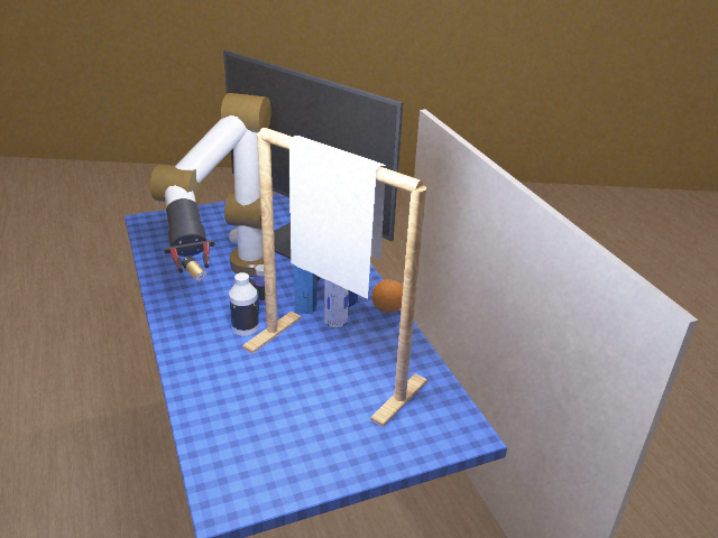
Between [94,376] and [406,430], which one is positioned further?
[94,376]

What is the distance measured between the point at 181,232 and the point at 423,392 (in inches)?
23.50

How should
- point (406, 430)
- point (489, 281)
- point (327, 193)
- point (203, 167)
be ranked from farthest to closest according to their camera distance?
point (489, 281)
point (203, 167)
point (406, 430)
point (327, 193)

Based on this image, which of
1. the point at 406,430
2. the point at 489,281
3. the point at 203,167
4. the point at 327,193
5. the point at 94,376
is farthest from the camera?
the point at 94,376

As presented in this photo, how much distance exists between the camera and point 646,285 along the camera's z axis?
1.368 metres

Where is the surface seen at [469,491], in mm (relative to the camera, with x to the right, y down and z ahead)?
(363, 732, 2253)

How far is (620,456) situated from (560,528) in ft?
1.309

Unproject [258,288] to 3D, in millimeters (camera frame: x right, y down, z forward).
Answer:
(-235, 46, 1602)

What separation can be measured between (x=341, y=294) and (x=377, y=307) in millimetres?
124

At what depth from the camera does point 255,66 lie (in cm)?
169.5

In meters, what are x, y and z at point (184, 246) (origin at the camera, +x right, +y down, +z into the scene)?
(-0.364, -0.048, 1.430)

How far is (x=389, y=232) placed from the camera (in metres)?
1.642

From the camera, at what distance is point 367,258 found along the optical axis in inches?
48.34

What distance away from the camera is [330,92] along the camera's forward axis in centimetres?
157.5

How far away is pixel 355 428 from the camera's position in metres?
1.308

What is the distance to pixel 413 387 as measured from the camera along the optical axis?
139.2 cm

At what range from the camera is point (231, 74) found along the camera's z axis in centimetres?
176.1

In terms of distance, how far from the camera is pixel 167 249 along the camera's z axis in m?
1.422

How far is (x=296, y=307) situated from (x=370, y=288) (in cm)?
20.5

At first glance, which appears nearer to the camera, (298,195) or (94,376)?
(298,195)

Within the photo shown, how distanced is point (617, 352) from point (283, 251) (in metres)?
0.859

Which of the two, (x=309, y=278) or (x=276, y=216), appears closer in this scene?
(x=309, y=278)

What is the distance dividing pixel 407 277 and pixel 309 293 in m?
0.427
